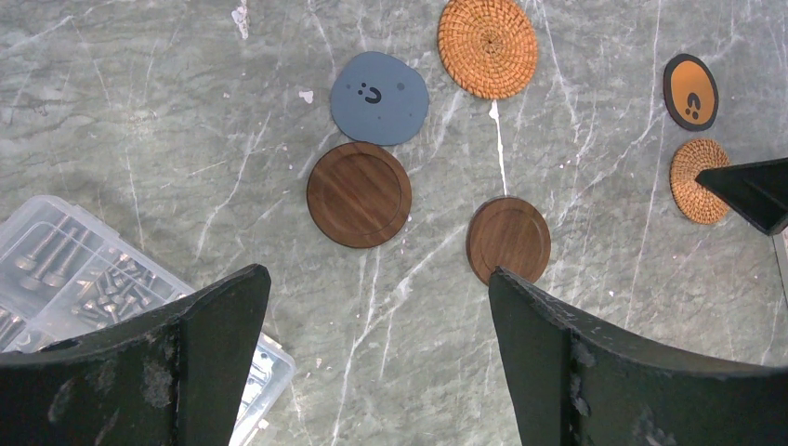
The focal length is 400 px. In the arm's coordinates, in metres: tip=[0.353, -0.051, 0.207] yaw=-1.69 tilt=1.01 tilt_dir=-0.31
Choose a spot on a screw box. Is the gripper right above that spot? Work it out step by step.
Screw box: pixel (57, 269)
Spot straight below the gripper: (316, 265)
Gap right in the image: about -0.179 m
Gap up in the image: about -0.004 m
Image right, in the arm's axes = (cos(yaw), sin(yaw)) = (cos(-1.69), sin(-1.69)) = (-0.119, -0.993)
Image up, in the arm's axes = (-sin(yaw), cos(yaw)) = (0.993, -0.119)
Move = gap right * image right + gap up * image up = -0.179 * (-0.119, -0.993) + (-0.004) * (0.993, -0.119) = (0.017, 0.178) m
New position = tip + move = (0.353, -0.051) + (0.017, 0.178) = (0.370, 0.127) m
Distance to move = sqrt(0.017^2 + 0.178^2) = 0.179 m
Lined up (within 0.02 m)? 0.179 >= 0.02, so no
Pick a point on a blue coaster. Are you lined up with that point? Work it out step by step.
Blue coaster: pixel (379, 98)
Spot straight below the gripper: (316, 265)
Gap right in the image: about 0.049 m
Gap up in the image: about 0.148 m
Image right, in the arm's axes = (cos(yaw), sin(yaw)) = (cos(-1.69), sin(-1.69)) = (-0.119, -0.993)
Image up, in the arm's axes = (-sin(yaw), cos(yaw)) = (0.993, -0.119)
Move = gap right * image right + gap up * image up = 0.049 * (-0.119, -0.993) + 0.148 * (0.993, -0.119) = (0.141, -0.066) m
New position = tip + move = (0.353, -0.051) + (0.141, -0.066) = (0.494, -0.117) m
Distance to move = sqrt(0.141^2 + (-0.066)^2) = 0.156 m
Lined up (within 0.02 m)? 0.156 >= 0.02, so no
